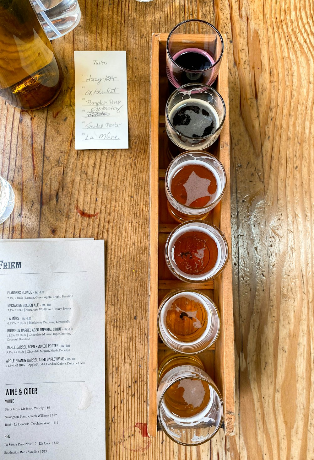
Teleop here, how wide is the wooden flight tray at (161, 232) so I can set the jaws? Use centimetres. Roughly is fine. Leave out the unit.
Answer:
9
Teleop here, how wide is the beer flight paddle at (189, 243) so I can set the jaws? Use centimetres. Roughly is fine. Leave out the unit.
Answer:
8
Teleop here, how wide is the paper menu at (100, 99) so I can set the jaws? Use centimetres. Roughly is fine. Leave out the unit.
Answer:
6
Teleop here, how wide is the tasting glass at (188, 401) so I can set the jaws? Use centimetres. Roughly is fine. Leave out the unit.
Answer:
7
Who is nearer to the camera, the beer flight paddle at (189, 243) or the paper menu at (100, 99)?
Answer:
beer flight paddle
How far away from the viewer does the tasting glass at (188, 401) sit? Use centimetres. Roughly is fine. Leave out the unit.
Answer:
47
